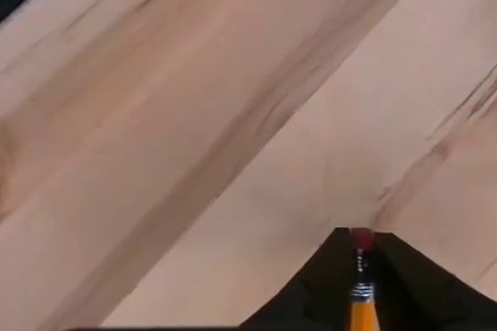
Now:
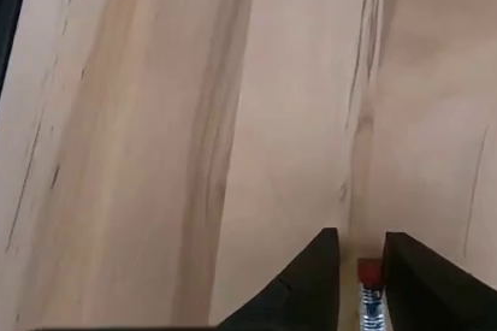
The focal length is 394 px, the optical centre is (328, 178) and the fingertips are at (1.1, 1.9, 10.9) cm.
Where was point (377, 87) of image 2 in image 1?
[469, 131]
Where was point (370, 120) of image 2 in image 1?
[445, 152]
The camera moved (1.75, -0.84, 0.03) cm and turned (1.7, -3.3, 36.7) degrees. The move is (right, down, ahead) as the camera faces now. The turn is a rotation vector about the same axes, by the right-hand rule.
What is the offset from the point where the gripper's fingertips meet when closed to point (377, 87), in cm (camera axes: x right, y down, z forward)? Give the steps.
Match in image 1: (469, 131)
Lens distortion: small
Corrected for the turn = (469, 131) rotated by (-1.7, 3.3, -36.7) degrees = (439, 58)
Shift in x = 439 − 377 = 62 px
Pixels from centre = 439 − 328 = 111 px
Depth = (focal length × move right − pixels from centre × move ahead) ÷ shift = (394 × 1.75 − 111 × 0.03) ÷ 62 = (689.5 − 3.33) ÷ 62 = 686.17 ÷ 62 = 11.1 cm
Right of the camera = (x − centre x) × depth ÷ focal length = (377 − 328) × 11.1 ÷ 394 = 1.4 cm
Down from the camera = (y − centre y) × depth ÷ focal length = (87 − 178) × 11.1 ÷ 394 = -2.6 cm
Offset = (right, down, depth) − fingertips = (1.4, -2.6, 11.1) − (1.1, 1.9, 10.9) = (0.3, -4.5, 0.2) cm
Would the fingertips close on that exact spot? no
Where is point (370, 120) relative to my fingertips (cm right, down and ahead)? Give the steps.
Match in image 1: (445, 152)
Lens distortion: small
Corrected for the turn = (445, 152) rotated by (-1.7, 3.3, -36.7) degrees = (432, 90)
Shift in x = 432 − 370 = 62 px
Pixels from centre = 432 − 328 = 104 px
Depth = (focal length × move right − pixels from centre × move ahead) ÷ shift = (394 × 1.75 − 104 × 0.03) ÷ 62 = (689.5 − 3.12) ÷ 62 = 686.38 ÷ 62 = 11.1 cm
Right of the camera = (x − centre x) × depth ÷ focal length = (370 − 328) × 11.1 ÷ 394 = 1.2 cm
Down from the camera = (y − centre y) × depth ÷ focal length = (120 − 178) × 11.1 ÷ 394 = -1.6 cm
Offset = (right, down, depth) − fingertips = (1.2, -1.6, 11.1) − (1.1, 1.9, 10.9) = (0.1, -3.5, 0.2) cm
Would the fingertips close on that exact spot? no
